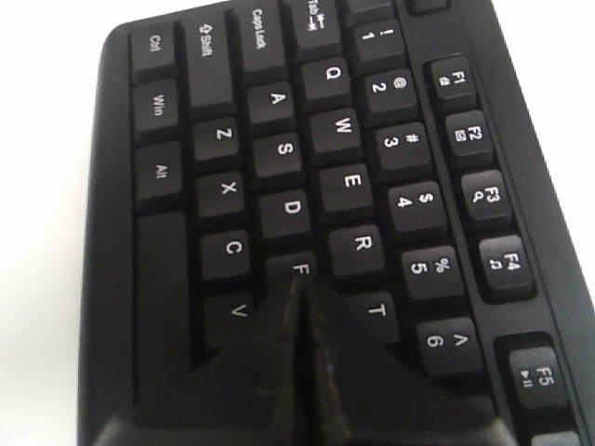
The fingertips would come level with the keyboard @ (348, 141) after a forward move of 4 cm.
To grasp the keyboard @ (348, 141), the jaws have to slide right.
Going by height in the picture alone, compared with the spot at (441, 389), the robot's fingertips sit higher.
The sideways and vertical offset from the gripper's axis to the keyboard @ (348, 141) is 1 cm right and 4 cm up.
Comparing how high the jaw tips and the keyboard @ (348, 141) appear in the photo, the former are lower.
